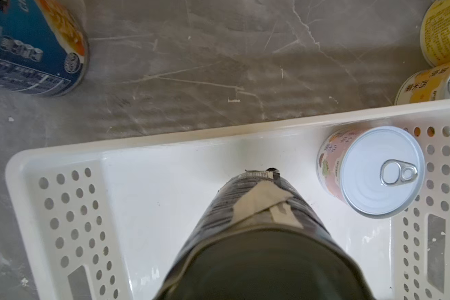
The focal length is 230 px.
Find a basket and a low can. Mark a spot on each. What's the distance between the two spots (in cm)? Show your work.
Basket: pixel (111, 202), depth ≈ 24.1 cm
Low can: pixel (370, 162), depth ≈ 19.2 cm
Difference across the image ≈ 25.2 cm
Depth difference = 24.1 − 19.2 = 4.9 cm
Total distance = √(difference across the image² + depth difference²) = √(25.2² + 4.9²) = 25.7 cm
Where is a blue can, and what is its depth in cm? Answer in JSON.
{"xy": [9, 39], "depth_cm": 14.8}
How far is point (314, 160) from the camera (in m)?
0.251
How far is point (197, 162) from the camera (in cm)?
24.1
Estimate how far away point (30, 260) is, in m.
0.165
